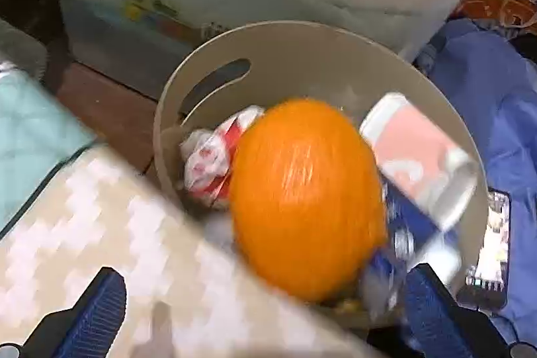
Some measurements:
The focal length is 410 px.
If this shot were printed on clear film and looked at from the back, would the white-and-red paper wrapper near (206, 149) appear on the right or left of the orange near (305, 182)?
right
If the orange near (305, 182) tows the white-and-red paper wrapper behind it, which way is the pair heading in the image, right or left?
right
